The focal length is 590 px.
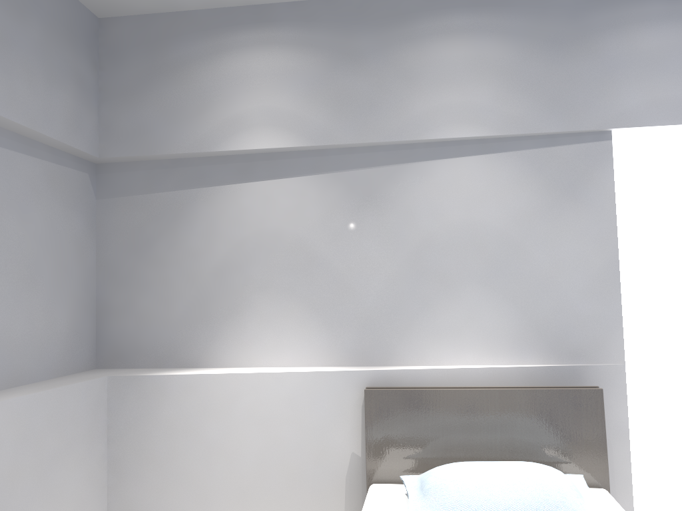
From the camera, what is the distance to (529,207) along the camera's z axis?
9.31ft

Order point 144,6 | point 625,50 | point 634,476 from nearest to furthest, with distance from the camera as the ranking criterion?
point 625,50 < point 144,6 < point 634,476

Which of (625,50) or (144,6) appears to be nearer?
(625,50)

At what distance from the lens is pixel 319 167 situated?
3.01 m

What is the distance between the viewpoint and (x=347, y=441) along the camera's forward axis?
2.75 metres

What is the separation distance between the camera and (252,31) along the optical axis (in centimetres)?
301

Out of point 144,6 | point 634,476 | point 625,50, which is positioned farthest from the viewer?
point 634,476

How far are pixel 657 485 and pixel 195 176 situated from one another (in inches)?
134

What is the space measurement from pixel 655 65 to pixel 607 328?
1.25 m

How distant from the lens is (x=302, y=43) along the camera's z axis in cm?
298

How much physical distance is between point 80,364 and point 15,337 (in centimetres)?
50

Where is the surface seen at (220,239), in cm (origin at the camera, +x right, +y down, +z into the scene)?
(-62, -8, 306)

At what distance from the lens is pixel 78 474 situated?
8.46 feet

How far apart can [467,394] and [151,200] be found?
6.17 ft

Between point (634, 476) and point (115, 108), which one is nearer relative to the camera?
point (115, 108)

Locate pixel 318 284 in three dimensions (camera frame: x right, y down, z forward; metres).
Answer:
(-0.11, 0.15, 2.97)

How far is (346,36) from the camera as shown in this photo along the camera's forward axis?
2954mm

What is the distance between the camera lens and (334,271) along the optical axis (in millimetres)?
2960

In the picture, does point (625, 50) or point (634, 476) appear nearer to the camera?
point (625, 50)

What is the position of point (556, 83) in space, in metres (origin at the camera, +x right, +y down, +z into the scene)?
(1.03, -0.82, 2.82)

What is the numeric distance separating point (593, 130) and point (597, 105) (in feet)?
0.39

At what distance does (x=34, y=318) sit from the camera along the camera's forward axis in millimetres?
2655

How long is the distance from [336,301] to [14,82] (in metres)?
1.70
